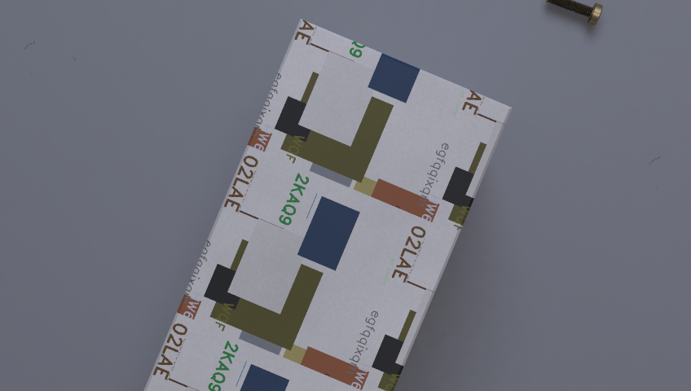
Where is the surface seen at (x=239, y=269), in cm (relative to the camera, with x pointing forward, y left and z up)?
(35.1, 3.1, -2.1)

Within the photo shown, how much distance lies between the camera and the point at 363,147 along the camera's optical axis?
0.352 m

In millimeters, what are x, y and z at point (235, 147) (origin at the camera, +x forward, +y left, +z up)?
(429, 39, 17)

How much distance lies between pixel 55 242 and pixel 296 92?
0.127 meters

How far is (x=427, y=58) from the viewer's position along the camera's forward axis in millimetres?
430

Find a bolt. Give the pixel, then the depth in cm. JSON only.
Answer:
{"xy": [580, 9], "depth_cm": 42.5}

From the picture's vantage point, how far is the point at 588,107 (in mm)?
430

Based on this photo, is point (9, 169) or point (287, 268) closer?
point (287, 268)

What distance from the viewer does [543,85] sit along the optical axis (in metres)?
0.430

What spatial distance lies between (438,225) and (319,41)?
64mm

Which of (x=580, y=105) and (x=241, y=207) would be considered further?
(x=580, y=105)

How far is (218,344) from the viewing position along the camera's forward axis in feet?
1.152

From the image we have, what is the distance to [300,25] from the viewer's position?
1.155 feet

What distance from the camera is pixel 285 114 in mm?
352

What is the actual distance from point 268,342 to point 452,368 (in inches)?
3.94

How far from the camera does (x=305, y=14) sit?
1.411ft
